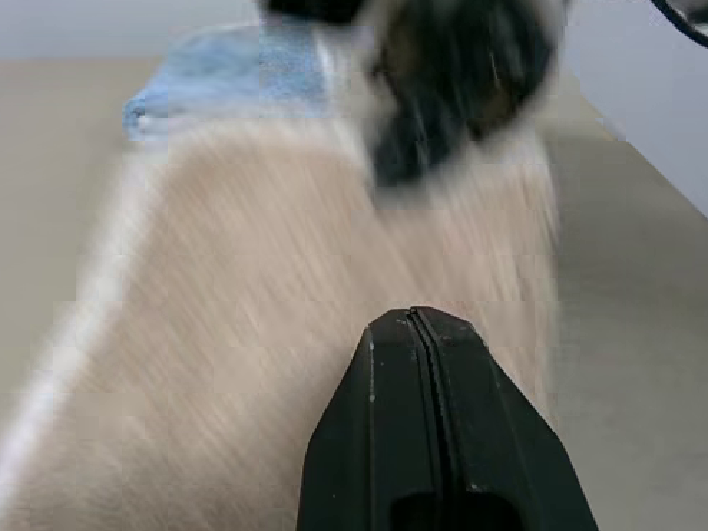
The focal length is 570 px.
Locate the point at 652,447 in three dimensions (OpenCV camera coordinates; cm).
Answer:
(9.3, 5.6, 17.2)

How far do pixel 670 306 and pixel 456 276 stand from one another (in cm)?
15.6

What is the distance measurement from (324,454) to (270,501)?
2.5cm

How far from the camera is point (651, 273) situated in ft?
0.820

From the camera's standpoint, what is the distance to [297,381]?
9.8 centimetres

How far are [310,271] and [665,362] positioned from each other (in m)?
0.155

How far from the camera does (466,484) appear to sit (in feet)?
0.191

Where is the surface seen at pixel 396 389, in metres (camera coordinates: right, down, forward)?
(0.005, 0.015, 0.070)

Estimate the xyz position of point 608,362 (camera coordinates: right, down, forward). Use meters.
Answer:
(0.092, 0.035, 0.204)

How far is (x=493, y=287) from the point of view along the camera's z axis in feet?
0.400

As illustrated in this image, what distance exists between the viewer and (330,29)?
200mm

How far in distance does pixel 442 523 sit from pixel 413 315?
0.120ft

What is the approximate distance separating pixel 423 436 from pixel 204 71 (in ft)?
1.293

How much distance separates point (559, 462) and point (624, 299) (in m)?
0.193

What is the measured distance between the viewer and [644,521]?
0.501 feet

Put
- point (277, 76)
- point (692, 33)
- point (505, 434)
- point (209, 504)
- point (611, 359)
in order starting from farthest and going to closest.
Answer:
point (277, 76) → point (692, 33) → point (611, 359) → point (209, 504) → point (505, 434)

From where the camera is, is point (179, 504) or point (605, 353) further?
point (605, 353)

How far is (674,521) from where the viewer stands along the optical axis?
153 millimetres

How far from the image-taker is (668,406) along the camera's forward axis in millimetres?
186

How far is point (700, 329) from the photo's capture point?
21.8 cm

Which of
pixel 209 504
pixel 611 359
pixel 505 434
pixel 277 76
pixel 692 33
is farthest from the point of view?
pixel 277 76

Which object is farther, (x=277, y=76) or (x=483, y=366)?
(x=277, y=76)

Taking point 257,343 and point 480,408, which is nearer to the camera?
point 480,408
